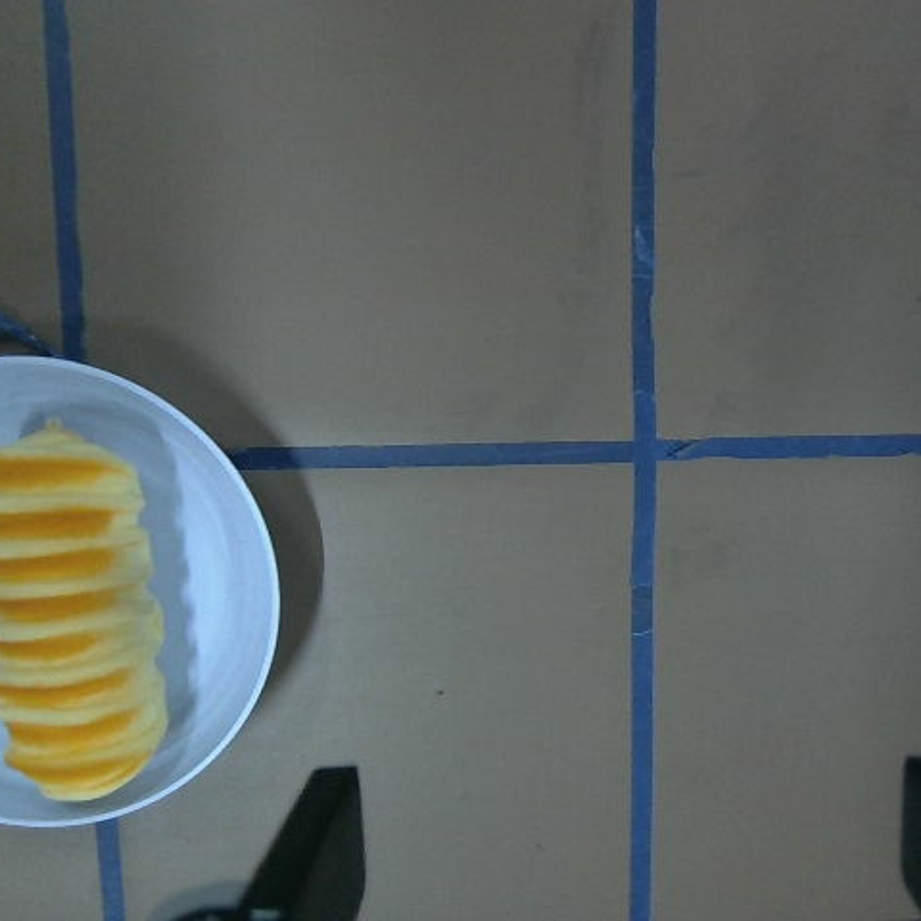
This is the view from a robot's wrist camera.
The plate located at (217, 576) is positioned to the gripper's left.
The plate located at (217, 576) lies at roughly 39.3cm from the camera.
